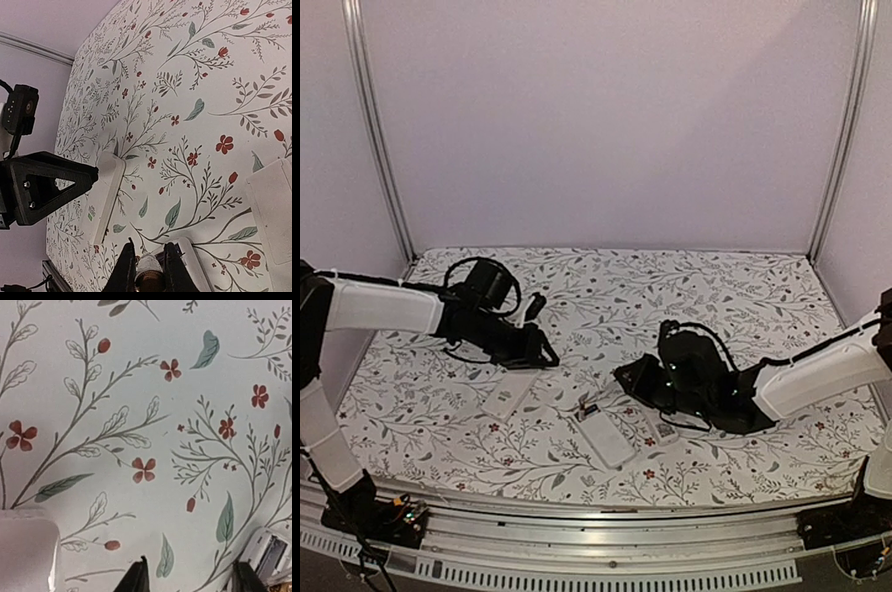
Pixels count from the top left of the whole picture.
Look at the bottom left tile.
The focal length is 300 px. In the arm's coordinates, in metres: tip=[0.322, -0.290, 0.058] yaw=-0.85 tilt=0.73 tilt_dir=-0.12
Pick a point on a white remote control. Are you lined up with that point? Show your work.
White remote control: pixel (275, 556)
Going straight down, the gripper lands at: (125, 527)
Gap right in the image ≈ 0.096 m
Gap up in the image ≈ -0.036 m
Image right, in the arm's axes = (cos(yaw), sin(yaw)) = (cos(-0.85), sin(-0.85)) = (0.660, -0.751)
Image up, in the arm's axes = (-sin(yaw), cos(yaw)) = (0.751, 0.660)
Move = gap right * image right + gap up * image up = 0.096 * (0.660, -0.751) + (-0.036) * (0.751, 0.660) = (0.036, -0.096) m
Target = tip + move = (0.322, -0.290) + (0.036, -0.096) = (0.358, -0.386) m
Length of the move = sqrt(0.036^2 + (-0.096)^2) = 0.103 m
Lined up (within 0.02 m)? 0.103 >= 0.02, so no
